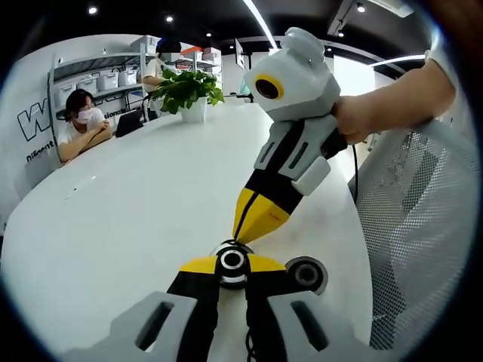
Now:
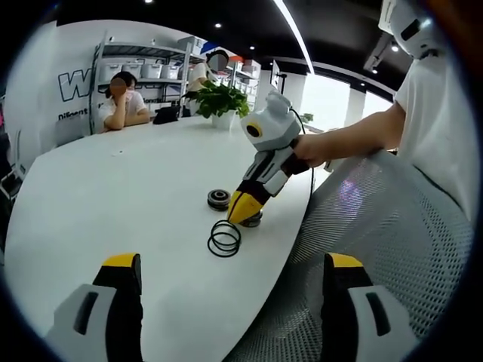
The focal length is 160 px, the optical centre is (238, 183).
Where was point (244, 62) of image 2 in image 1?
[204, 51]
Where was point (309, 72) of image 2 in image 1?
[271, 47]
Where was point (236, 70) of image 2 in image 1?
[196, 60]
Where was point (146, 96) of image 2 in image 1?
[109, 110]
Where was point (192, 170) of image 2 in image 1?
[167, 198]
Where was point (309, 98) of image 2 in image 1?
hidden
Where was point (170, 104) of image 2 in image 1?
[134, 111]
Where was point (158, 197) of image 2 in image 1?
[123, 275]
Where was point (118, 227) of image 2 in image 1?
out of view
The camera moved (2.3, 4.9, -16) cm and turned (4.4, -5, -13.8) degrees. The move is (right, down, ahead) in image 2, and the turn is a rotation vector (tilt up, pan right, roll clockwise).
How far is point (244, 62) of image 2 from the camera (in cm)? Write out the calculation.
Same point in image 1: (204, 51)
Lens distortion: too large to triangulate
Depth by eye ≈ 401.5 cm
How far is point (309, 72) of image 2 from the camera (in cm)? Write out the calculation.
Same point in image 1: (271, 47)
Lens distortion: too large to triangulate
Depth by eye ≈ 435.1 cm
